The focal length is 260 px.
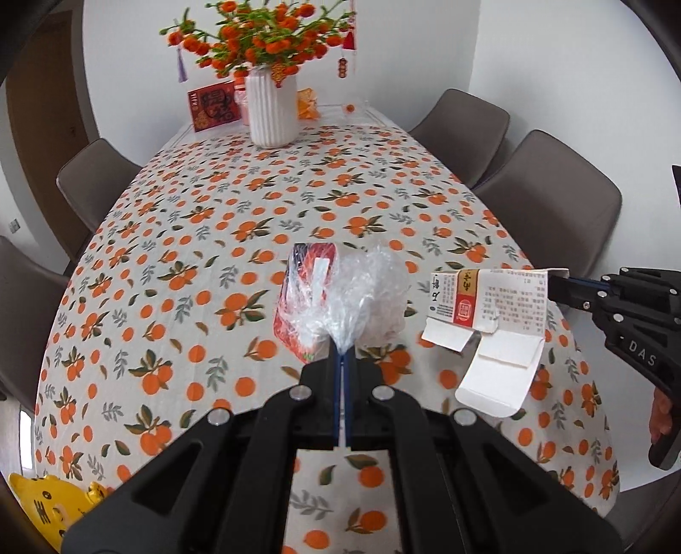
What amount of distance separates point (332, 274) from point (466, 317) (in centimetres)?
9.7

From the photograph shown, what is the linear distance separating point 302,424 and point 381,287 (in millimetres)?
73

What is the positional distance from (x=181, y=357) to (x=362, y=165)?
462 millimetres

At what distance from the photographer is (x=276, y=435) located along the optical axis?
6.0 cm

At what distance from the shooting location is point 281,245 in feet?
1.117

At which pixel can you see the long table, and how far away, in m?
(213, 239), 0.347 m

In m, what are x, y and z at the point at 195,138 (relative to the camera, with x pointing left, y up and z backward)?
(0.487, 0.459, -0.680)

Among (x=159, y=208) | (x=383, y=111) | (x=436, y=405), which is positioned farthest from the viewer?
(x=383, y=111)

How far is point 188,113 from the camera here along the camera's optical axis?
0.778 m

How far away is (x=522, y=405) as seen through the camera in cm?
20.0

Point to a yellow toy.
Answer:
[46, 507]

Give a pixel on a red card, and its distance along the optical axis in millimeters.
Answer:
(213, 104), 691 millimeters

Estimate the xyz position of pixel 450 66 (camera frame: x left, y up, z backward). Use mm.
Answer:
(-488, 947, -816)

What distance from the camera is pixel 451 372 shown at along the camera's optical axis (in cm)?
23.1

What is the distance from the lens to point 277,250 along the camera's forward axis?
1.098 feet

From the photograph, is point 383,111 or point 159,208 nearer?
point 159,208

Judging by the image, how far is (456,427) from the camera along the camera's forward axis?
0.063 metres

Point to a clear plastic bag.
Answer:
(341, 298)

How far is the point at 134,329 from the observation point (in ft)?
0.798

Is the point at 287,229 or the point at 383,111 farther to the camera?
the point at 383,111

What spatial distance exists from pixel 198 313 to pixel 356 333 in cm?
23.1
